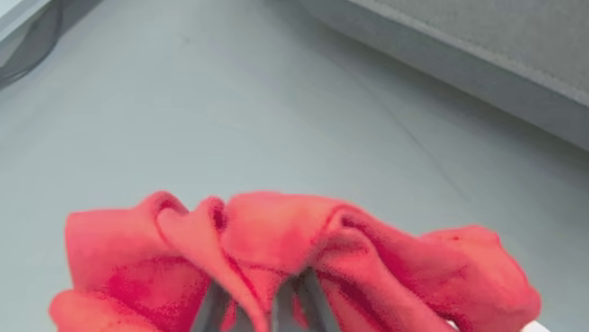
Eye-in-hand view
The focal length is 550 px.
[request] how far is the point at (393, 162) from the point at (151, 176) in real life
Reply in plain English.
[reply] Around 0.238 meters.
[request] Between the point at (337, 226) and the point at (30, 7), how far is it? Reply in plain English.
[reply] approx 0.628 meters
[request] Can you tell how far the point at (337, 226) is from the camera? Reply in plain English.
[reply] It's roughly 0.093 meters from the lens.
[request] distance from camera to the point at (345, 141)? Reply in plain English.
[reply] I'd say 0.546 meters.
